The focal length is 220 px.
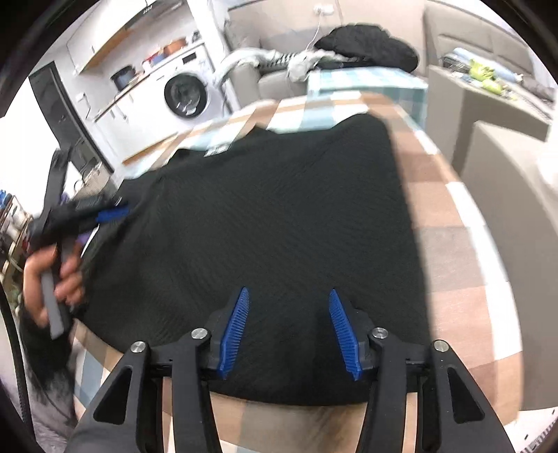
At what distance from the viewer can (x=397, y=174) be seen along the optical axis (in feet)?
0.634

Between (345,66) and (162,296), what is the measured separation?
1.688 meters

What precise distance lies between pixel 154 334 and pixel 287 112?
0.485 meters

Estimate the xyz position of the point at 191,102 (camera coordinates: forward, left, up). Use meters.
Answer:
(1.716, 1.006, 1.427)

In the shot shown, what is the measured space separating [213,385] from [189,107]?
239.6 centimetres

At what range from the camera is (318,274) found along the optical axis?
0.162 metres

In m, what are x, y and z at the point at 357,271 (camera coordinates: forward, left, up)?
(0.153, -0.053, -0.024)

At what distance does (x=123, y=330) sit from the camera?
6.75 inches

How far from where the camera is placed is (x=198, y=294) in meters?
0.178

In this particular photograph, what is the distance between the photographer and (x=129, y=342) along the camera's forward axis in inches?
6.35

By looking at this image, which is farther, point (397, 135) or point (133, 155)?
point (133, 155)

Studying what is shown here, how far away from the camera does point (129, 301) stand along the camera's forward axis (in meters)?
0.192

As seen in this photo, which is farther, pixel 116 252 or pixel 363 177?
pixel 116 252

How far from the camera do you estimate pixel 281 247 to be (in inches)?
7.31

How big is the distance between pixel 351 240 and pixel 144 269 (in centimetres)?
23.3

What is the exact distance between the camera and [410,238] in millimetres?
153

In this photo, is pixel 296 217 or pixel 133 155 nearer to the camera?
pixel 296 217

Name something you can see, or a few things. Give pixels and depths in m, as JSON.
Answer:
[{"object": "counter", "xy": [453, 223], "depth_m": 0.171}]
